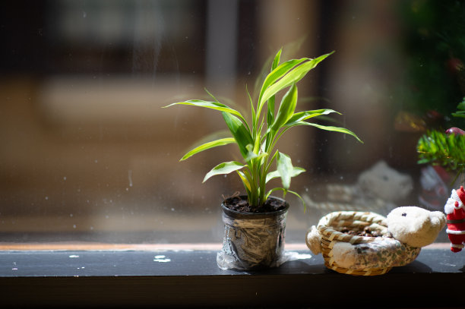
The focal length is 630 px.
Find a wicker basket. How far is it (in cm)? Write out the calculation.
Location: (337, 236)
Endpoints: (320, 221), (391, 266)
Size in pixels = √((391 − 320)² + (266 − 221)²) = 84 px
Physical size ≈ 10.0 cm
Depth = focal length × physical size / size in pixels = 630 × 10.0 / 84 = 75.0 cm
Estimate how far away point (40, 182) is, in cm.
79.1
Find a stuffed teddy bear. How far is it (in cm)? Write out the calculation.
Location: (388, 243)
Endpoints: (315, 253), (444, 225)
Size in pixels = √((444 − 315)² + (253 − 225)²) = 132 px
Physical size ≈ 14.8 cm
Depth = focal length × physical size / size in pixels = 630 × 14.8 / 132 = 70.6 cm
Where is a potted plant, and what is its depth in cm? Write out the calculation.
Location: (258, 164)
Endpoints: (241, 267), (279, 50)
Size in pixels = √((279 − 241)² + (267 − 50)²) = 220 px
Physical size ≈ 25.0 cm
Depth = focal length × physical size / size in pixels = 630 × 25.0 / 220 = 71.6 cm
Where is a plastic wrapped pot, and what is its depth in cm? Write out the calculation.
Location: (253, 238)
Endpoints: (216, 260), (286, 214)
Size in pixels = √((286 − 216)² + (260 − 214)²) = 84 px
Physical size ≈ 9.5 cm
Depth = focal length × physical size / size in pixels = 630 × 9.5 / 84 = 71.2 cm
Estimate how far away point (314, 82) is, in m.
0.80
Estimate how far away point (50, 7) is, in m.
0.76
